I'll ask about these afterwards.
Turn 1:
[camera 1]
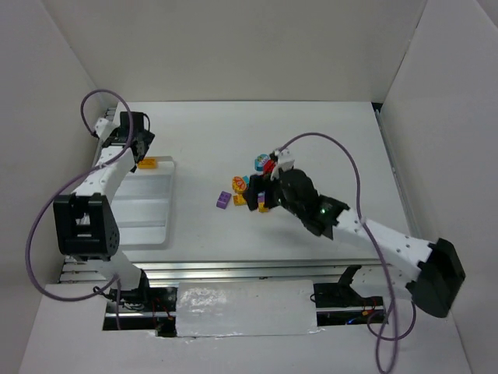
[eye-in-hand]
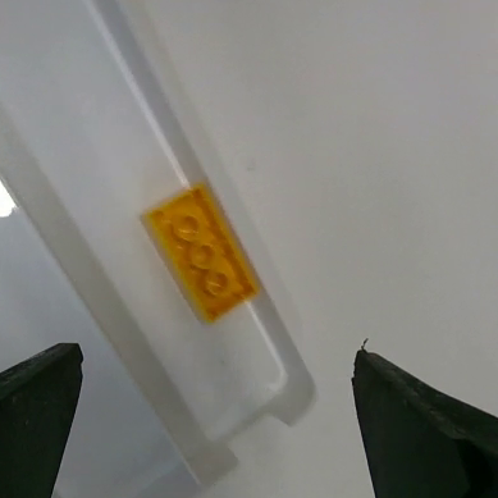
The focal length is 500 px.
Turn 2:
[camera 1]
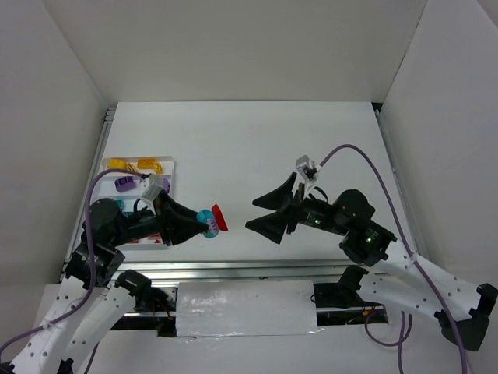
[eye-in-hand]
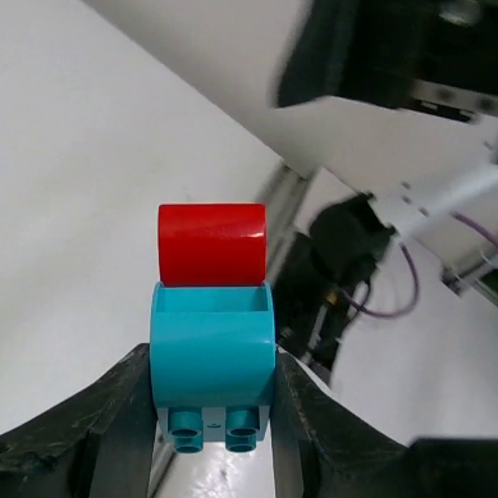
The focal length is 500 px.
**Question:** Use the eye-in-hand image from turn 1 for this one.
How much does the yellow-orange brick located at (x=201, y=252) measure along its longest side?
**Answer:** A ruler laid along the yellow-orange brick located at (x=201, y=252) would read about 65 millimeters.

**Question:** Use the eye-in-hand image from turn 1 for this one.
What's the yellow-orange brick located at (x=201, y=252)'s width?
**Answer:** For the yellow-orange brick located at (x=201, y=252), the width is 36 millimeters.

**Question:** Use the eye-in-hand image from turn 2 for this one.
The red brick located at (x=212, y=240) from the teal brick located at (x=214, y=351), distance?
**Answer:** Going straight from the red brick located at (x=212, y=240) to the teal brick located at (x=214, y=351) covers 34 millimeters.

